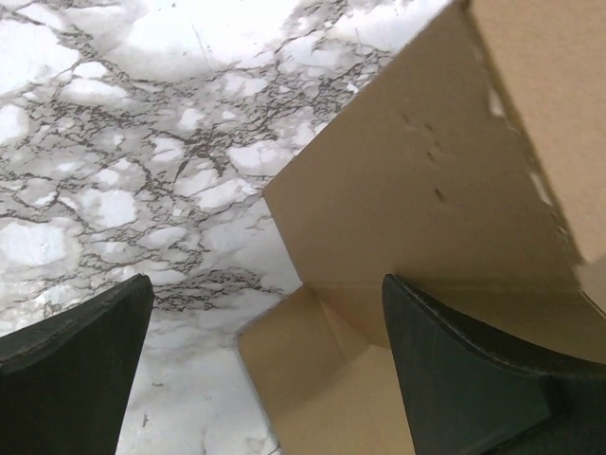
1. distance from camera to the spot at pixel x=372, y=379?
around 25.8 cm
2. Quick one: the spot at pixel x=372, y=101 or the spot at pixel x=298, y=45, which is farther out from the camera?
the spot at pixel x=298, y=45
3. Between the spot at pixel x=421, y=119 and the spot at pixel x=165, y=87, which is further from where the shot was taken?
the spot at pixel x=165, y=87
4. Judging from the image, how far is the spot at pixel x=298, y=45 from the spot at pixel x=204, y=313?
around 18.3 cm
5. Please give distance of the spot at pixel x=372, y=101 from the spot at pixel x=165, y=87.
around 16.6 cm
6. From the camera, how far is the spot at pixel x=270, y=151?
around 25.7 cm
